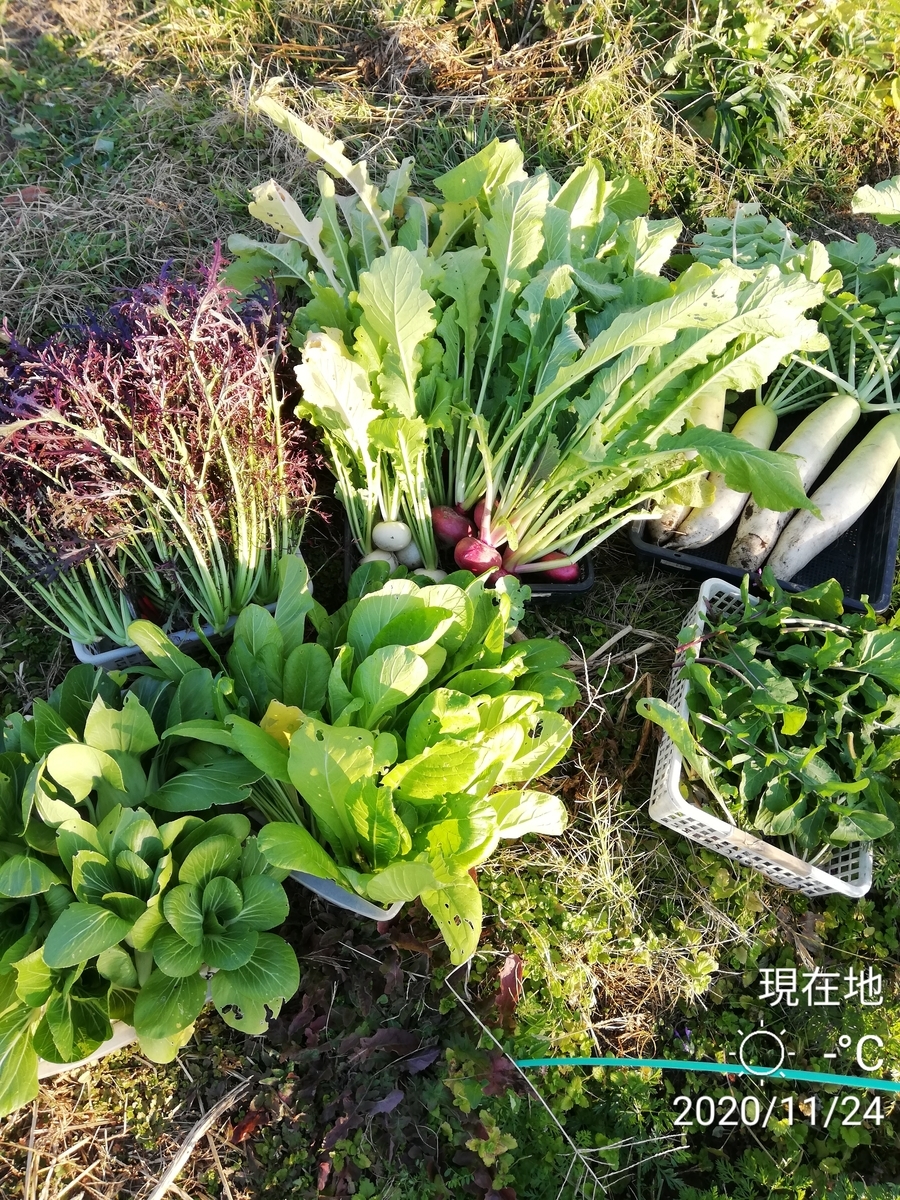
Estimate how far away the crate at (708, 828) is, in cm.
99.6
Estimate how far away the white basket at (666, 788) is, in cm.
99.6
